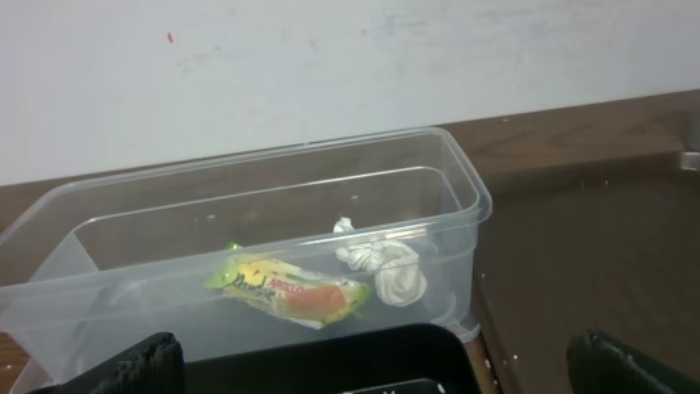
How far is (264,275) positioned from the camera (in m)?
0.248

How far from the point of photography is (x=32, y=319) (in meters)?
0.261

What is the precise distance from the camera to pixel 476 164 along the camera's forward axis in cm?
50.0

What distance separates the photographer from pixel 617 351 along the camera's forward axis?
0.076 m

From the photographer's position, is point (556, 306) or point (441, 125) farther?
point (441, 125)

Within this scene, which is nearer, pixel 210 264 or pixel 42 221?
pixel 210 264

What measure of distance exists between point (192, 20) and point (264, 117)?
0.148 meters

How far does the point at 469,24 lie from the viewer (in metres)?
0.552

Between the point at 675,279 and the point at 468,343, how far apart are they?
170mm

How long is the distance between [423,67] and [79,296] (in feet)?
1.564

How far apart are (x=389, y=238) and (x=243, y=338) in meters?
0.120

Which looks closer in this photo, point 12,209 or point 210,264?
point 210,264

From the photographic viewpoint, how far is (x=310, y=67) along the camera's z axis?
1.886 feet

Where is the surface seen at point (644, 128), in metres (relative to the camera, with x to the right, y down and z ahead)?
(0.374, -0.088, 0.520)

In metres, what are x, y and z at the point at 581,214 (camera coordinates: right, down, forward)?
(0.217, 0.017, 0.387)

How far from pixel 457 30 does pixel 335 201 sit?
326 millimetres

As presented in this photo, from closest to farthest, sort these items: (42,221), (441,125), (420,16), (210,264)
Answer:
(210,264)
(42,221)
(420,16)
(441,125)

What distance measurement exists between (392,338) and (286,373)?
6.8 cm

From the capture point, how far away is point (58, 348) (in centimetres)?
28.0

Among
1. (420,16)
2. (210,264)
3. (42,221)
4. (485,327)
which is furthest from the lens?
(420,16)

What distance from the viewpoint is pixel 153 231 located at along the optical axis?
1.227ft

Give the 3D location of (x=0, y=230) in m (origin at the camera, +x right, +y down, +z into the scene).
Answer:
(-0.423, 0.041, 0.535)

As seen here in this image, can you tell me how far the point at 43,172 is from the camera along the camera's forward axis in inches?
25.22
